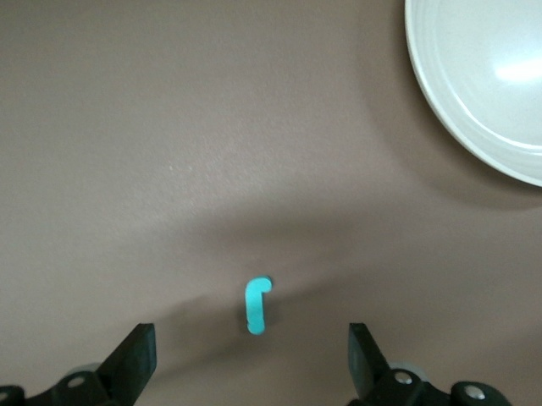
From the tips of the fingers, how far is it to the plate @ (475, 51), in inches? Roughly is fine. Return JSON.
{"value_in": 8}
